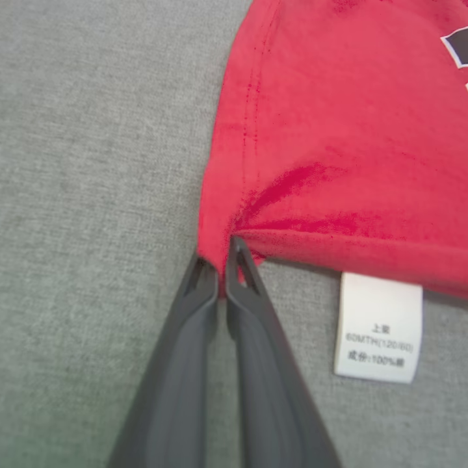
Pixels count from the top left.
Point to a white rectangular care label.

(378, 327)

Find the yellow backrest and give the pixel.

Not in view.

